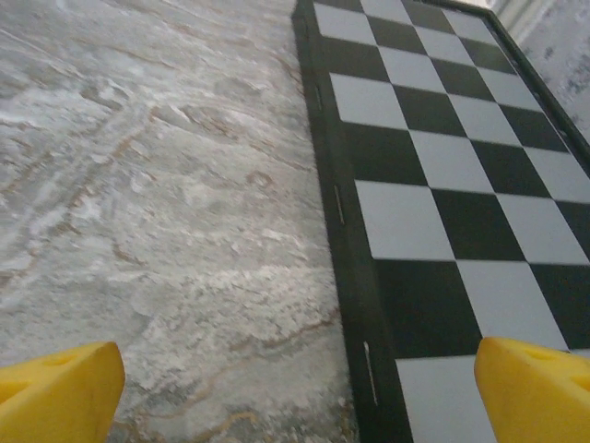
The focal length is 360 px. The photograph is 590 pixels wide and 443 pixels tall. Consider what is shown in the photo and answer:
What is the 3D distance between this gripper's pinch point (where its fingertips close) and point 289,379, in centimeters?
6.6

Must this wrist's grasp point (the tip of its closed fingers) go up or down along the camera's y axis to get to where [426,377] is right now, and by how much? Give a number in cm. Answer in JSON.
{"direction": "down", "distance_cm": 1.8}

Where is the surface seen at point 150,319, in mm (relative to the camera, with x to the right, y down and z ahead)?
(-61, 41, 150)

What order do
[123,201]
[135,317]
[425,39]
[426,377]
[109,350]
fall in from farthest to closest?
[425,39], [123,201], [135,317], [426,377], [109,350]

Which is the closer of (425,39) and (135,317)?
(135,317)

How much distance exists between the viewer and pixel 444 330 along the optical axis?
136 millimetres

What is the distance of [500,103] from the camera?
9.45 inches

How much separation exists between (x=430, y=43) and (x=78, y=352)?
0.928ft

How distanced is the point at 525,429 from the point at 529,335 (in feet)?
0.269

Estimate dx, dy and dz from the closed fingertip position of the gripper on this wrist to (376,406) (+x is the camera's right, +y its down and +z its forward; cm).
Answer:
(2.9, 3.3, 3.9)

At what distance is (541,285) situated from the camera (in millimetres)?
161

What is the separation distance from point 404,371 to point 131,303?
11.2cm

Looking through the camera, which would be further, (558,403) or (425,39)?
(425,39)

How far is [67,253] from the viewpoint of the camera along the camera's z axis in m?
0.156

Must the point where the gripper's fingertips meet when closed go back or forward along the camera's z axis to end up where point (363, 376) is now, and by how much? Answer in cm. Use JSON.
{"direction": "forward", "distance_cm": 5.0}

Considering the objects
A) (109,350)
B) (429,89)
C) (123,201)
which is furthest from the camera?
(429,89)

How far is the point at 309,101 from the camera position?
0.238 meters

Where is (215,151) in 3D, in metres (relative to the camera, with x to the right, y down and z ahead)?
(-0.047, -0.040, 0.208)

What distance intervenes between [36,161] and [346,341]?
0.566 feet

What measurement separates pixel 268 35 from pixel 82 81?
146 mm

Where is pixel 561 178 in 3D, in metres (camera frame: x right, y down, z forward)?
(0.157, -0.026, 0.211)

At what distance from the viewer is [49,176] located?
173mm

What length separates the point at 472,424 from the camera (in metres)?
0.119

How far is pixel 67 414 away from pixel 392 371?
9.5 centimetres

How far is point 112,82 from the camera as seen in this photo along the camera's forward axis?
0.711ft

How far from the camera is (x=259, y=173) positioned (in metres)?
0.208

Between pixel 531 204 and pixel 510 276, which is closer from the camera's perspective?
pixel 510 276
